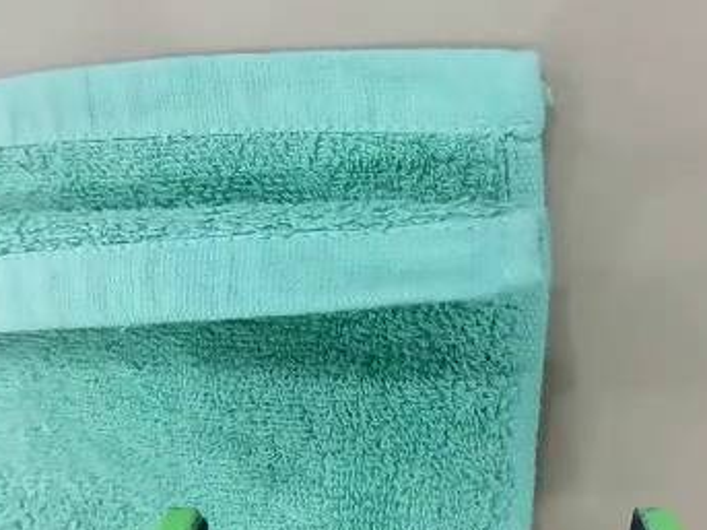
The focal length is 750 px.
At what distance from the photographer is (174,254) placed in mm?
169

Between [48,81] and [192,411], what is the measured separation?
0.094m

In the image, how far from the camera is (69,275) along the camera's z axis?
0.176m

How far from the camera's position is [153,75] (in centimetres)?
17.6

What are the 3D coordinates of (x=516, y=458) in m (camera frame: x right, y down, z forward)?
(0.037, 0.044, 0.162)

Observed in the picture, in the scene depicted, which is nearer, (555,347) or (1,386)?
(555,347)

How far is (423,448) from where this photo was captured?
6.60 inches

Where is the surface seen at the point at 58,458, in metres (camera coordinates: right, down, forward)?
(-0.083, 0.053, 0.192)

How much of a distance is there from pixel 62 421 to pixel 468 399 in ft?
0.360

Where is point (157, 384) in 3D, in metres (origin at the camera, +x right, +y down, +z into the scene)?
(-0.049, 0.029, 0.180)

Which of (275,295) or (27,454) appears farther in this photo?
(27,454)

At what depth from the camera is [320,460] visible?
0.566 ft

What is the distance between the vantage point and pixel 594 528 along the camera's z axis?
164 mm

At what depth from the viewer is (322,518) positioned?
17.4 cm

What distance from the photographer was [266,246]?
6.47 inches

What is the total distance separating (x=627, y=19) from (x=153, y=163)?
0.117 metres

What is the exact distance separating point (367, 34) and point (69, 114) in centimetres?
8.0

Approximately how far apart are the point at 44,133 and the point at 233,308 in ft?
0.239

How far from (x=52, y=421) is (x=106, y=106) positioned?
8.6 cm

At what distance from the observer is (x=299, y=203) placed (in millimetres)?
168

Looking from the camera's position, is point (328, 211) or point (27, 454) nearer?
point (328, 211)
